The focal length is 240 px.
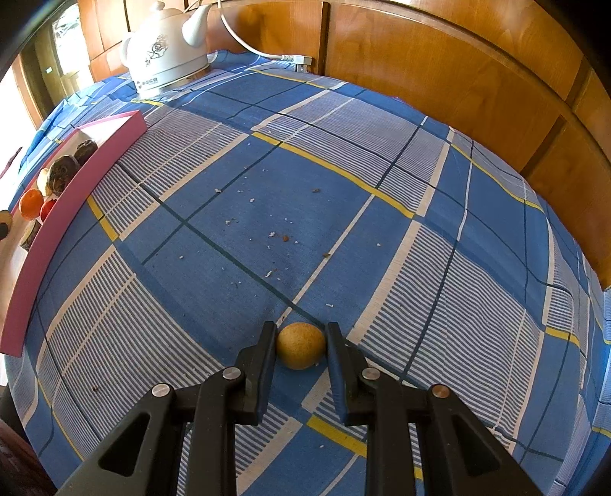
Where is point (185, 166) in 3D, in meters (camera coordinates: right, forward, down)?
(-0.101, 0.174, -0.088)

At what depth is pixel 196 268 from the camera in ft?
0.444

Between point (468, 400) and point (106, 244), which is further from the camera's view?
point (106, 244)

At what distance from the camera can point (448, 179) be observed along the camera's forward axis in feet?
0.611

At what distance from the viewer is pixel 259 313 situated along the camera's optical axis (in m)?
0.127

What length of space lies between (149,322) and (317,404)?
10.6cm

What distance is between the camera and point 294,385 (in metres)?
0.110

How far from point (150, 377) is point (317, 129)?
0.245 meters

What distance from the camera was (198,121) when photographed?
205 mm

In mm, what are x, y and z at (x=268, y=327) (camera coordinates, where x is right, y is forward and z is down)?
(-16, 110, 29)

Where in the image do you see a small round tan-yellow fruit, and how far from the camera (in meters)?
(301, 345), 0.104 meters

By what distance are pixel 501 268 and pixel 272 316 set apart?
19.0 cm

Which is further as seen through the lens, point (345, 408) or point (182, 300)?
point (182, 300)

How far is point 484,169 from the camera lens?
20.6 centimetres

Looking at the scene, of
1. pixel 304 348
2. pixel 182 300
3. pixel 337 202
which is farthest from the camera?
pixel 337 202

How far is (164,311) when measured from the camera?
4.76 inches

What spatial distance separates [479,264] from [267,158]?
7.72 inches

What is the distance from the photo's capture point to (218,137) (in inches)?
7.60
